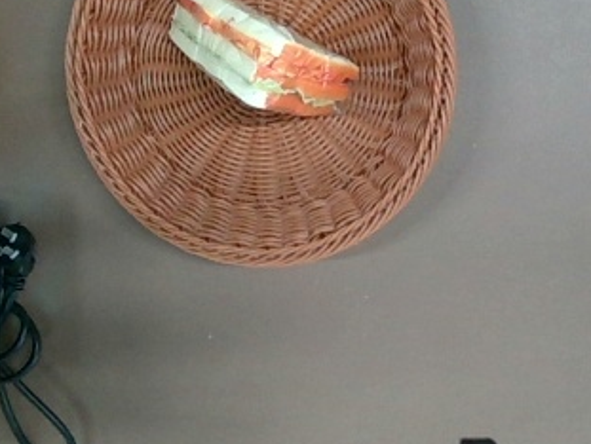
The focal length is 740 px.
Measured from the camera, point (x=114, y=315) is 661 millimetres away.
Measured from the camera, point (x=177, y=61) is 598 millimetres away.
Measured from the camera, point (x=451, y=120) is 594 millimetres away.
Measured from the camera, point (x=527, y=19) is 571 millimetres away.
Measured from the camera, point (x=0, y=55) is 624 millimetres away.
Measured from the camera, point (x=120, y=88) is 595 millimetres away.
